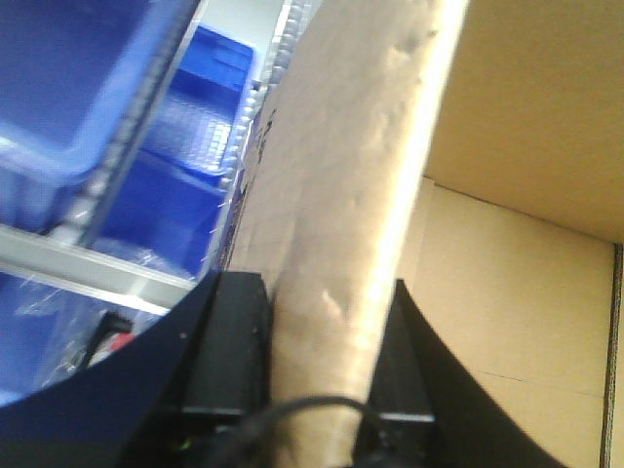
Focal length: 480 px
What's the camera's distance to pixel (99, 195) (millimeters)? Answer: 471
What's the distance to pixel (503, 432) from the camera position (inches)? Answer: 2.6
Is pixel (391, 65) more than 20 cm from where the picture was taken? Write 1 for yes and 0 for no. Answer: 0
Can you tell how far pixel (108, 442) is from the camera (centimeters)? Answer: 5.4
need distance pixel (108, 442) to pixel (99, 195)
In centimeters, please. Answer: 45.4
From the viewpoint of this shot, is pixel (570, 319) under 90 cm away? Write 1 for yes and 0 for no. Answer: 1
